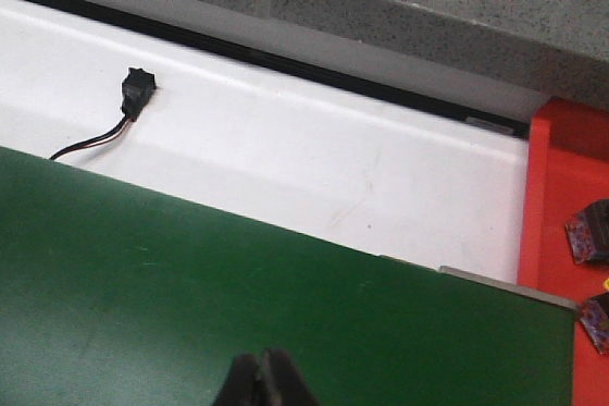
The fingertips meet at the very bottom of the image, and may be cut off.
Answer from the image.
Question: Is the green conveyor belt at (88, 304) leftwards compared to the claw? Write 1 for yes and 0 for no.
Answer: 1

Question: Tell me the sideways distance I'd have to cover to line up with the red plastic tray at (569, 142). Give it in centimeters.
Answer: 23.5 centimeters right.

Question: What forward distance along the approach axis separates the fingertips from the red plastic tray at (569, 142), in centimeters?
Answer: 30.8 centimeters.

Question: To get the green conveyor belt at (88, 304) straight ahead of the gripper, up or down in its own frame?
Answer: Down.

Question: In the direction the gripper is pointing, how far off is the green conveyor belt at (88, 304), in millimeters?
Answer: 152 millimeters.

